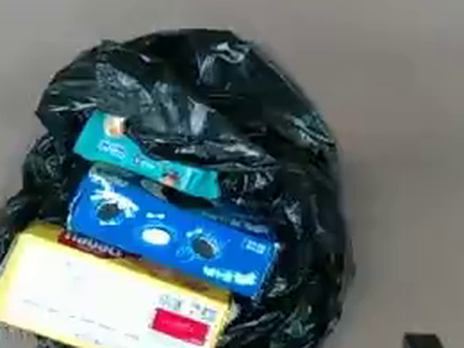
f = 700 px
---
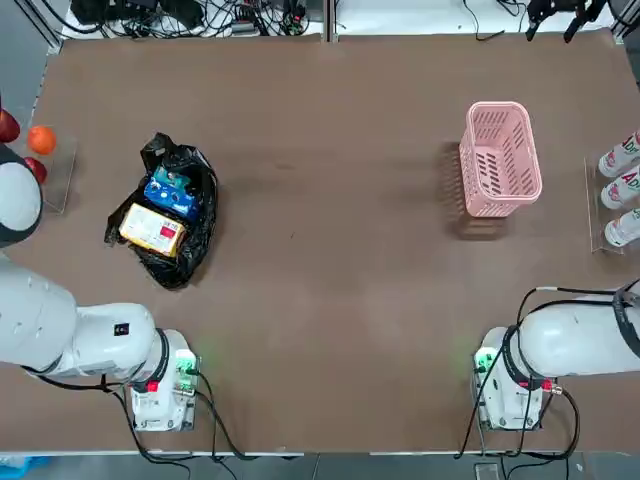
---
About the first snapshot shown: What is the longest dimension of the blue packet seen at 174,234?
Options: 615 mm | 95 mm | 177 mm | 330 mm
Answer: 177 mm
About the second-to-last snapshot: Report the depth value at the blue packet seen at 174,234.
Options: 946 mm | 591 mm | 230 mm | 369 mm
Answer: 591 mm
